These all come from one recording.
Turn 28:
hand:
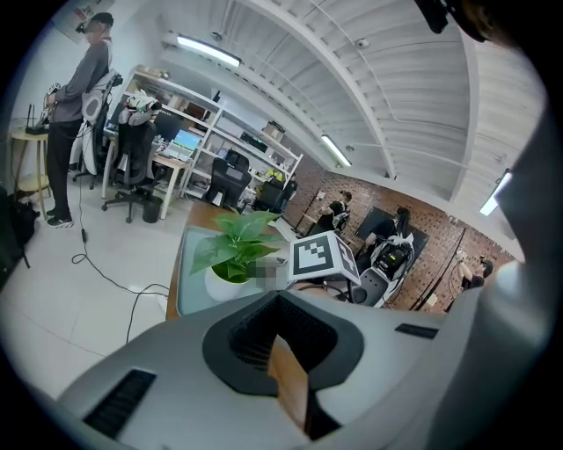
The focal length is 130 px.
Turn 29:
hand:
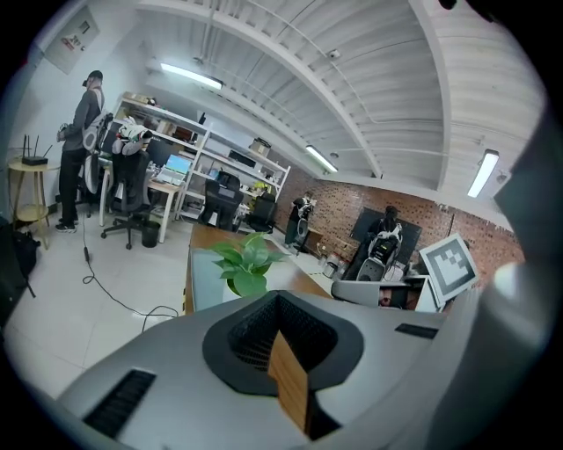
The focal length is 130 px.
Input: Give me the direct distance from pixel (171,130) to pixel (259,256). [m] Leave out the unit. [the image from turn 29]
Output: 3.32
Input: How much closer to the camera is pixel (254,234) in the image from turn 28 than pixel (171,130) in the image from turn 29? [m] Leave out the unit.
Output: 1.69
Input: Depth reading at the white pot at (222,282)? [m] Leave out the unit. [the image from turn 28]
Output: 0.22
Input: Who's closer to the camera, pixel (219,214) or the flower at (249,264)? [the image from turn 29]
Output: flower at (249,264)
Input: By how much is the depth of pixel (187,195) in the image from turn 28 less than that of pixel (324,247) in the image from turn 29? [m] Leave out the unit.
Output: 1.25
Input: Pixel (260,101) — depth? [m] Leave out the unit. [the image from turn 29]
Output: 2.21
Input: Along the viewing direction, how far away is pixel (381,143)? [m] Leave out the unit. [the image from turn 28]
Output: 1.84
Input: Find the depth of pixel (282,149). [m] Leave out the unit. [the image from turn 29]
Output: 3.48
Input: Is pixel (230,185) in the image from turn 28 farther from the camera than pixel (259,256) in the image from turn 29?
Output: yes
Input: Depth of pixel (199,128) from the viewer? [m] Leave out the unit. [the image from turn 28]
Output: 1.92
